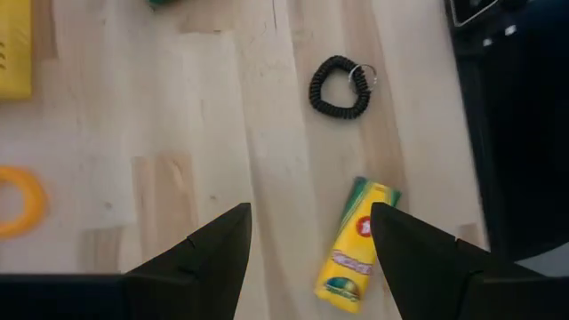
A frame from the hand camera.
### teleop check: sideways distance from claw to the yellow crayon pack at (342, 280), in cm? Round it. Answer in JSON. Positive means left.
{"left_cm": -3}

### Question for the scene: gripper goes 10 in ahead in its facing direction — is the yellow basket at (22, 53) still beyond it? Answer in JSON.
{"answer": false}

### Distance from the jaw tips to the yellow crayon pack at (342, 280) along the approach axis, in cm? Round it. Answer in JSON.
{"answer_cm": 7}

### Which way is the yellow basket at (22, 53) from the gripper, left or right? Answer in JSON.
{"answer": "left"}

